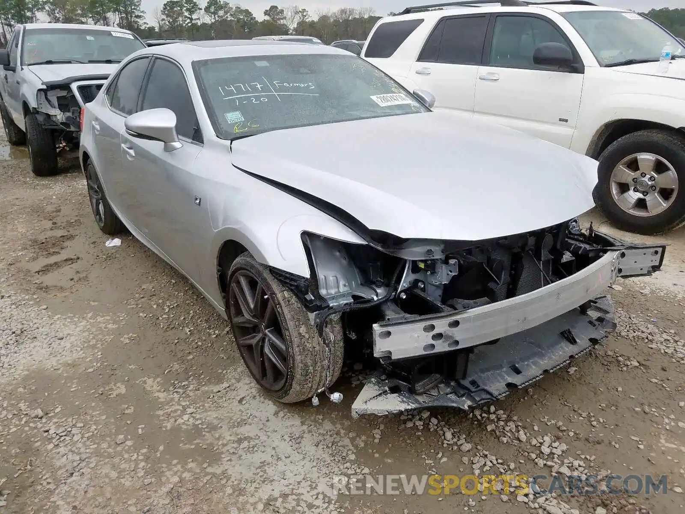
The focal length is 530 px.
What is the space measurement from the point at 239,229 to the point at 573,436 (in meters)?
1.79

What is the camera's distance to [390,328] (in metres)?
2.01

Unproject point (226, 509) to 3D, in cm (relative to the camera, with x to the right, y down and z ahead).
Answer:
(-47, 101, 212)

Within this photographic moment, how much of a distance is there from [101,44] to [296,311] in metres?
7.42

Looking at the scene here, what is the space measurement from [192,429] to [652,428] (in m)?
2.16

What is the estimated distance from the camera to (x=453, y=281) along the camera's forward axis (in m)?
2.35

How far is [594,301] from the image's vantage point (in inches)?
112

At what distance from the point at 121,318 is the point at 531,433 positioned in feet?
8.92

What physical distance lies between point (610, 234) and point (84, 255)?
15.4ft

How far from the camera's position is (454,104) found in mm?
5840

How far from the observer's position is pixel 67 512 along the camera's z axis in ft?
7.02

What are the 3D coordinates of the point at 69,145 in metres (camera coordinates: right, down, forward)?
(-4.54, -1.85, 8.80)

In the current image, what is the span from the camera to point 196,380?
2.96 m

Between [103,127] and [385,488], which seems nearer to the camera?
[385,488]

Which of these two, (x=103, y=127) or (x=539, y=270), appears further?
(x=103, y=127)

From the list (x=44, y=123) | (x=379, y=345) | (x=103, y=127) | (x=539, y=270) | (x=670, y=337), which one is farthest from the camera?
(x=44, y=123)

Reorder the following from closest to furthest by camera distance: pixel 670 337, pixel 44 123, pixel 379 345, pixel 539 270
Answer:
pixel 379 345 → pixel 539 270 → pixel 670 337 → pixel 44 123

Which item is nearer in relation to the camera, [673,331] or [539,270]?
[539,270]

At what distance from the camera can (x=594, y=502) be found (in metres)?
2.08

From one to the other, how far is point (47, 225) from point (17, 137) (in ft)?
17.9

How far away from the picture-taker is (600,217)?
502 centimetres

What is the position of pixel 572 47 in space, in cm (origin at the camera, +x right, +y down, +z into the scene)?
(214, -195, 492)

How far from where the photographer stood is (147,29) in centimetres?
3641
